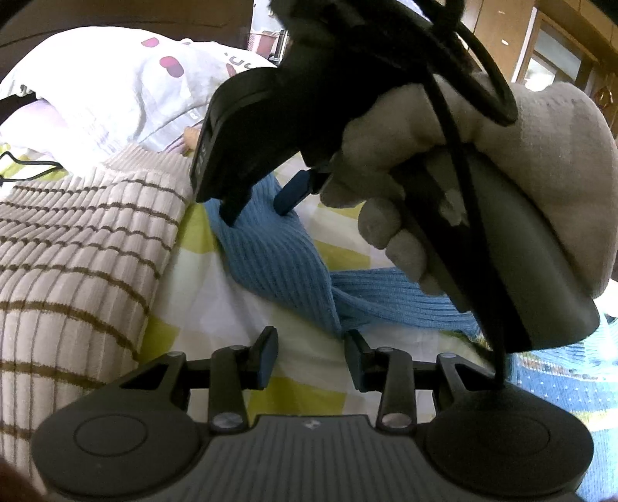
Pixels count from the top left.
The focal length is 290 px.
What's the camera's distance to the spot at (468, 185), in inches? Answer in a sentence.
The distance from the camera to the spot at (468, 185) is 2.6 in.
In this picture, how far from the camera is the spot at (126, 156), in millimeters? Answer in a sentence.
Along the camera's viewing axis, the spot at (126, 156) is 195 mm out.
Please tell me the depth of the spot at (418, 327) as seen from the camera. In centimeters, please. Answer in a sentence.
From the viewpoint of this photo, the spot at (418, 327) is 17.5 cm away.
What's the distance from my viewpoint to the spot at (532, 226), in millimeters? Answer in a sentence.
Relative to the camera, the spot at (532, 226) sits at a depth of 62 mm.
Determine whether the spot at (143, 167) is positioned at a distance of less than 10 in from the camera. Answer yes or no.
yes
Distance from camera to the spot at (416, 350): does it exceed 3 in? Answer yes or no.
yes
